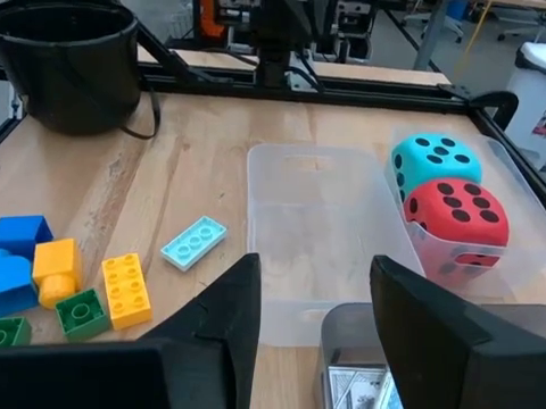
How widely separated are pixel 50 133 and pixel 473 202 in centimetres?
53.1

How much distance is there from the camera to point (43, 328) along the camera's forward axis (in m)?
0.306

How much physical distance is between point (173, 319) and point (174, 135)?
1.617 feet

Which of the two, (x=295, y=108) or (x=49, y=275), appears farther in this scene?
(x=295, y=108)

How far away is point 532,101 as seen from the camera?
1813 mm

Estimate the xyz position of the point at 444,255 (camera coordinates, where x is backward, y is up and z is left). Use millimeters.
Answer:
(-325, -46, -155)

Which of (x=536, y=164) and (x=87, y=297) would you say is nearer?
(x=87, y=297)

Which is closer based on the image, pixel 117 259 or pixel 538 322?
pixel 538 322

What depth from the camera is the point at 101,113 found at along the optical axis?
0.483 meters

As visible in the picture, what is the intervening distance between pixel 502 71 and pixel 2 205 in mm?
3795

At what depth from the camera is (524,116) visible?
6.147 feet

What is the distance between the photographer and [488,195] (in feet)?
1.167

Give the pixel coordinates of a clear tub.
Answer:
[537,232]

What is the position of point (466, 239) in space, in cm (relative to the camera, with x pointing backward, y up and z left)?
(-32.2, -3.1, -17.4)

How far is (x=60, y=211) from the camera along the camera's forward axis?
1.323 feet

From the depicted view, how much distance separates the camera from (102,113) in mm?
483

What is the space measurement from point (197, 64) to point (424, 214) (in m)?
0.521

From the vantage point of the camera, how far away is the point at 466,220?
1.066 feet
